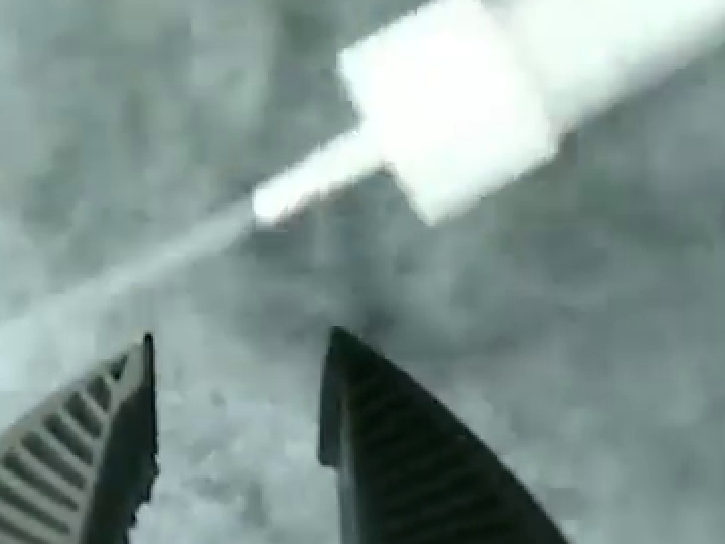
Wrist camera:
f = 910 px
1. how far past pixel (651, 11) is pixel (256, 524), depth-wise
Measure in meters.
About 0.026 m.
